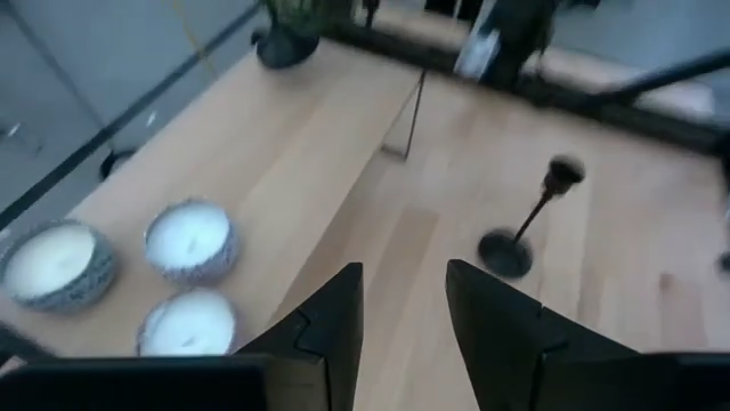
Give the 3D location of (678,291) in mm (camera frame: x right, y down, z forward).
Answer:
(382, 101, 449)

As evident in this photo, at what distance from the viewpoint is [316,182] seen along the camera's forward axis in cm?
33.3

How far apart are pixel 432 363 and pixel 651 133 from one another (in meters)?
0.529

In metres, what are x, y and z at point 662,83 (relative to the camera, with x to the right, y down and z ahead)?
(0.426, -0.182, 0.529)

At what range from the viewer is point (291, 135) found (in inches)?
14.27

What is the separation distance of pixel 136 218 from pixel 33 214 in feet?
5.217

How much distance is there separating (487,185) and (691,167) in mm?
338

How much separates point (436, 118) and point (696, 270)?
1.325 feet

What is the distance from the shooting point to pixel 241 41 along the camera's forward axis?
214.1cm

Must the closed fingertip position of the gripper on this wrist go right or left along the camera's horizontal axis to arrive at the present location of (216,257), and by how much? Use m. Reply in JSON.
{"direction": "left", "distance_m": 0.113}

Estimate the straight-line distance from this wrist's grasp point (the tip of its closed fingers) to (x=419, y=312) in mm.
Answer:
328

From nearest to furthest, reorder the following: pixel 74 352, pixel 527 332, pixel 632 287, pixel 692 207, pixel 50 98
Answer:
pixel 527 332
pixel 74 352
pixel 632 287
pixel 692 207
pixel 50 98

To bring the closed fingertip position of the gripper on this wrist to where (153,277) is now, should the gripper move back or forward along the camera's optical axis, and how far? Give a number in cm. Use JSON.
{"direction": "forward", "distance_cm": 16.5}

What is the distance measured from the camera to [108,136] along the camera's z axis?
1696 mm

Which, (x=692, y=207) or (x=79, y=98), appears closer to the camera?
(x=692, y=207)

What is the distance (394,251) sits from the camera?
461mm

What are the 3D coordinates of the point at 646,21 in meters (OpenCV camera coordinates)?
(1.625, -1.098, 2.132)

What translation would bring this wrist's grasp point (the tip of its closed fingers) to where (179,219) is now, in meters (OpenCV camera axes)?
(-0.146, -0.011, 0.156)

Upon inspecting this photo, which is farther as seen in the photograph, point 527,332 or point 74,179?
point 74,179

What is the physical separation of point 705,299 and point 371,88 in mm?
476

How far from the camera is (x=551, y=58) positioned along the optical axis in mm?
688

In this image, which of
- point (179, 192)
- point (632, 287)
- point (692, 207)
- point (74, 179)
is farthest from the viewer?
point (74, 179)

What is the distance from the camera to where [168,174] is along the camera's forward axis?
12.92 inches

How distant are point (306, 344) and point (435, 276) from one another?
399 mm

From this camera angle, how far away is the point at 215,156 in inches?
13.48

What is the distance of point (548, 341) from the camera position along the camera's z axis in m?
0.060

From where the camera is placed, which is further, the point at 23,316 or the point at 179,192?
the point at 179,192
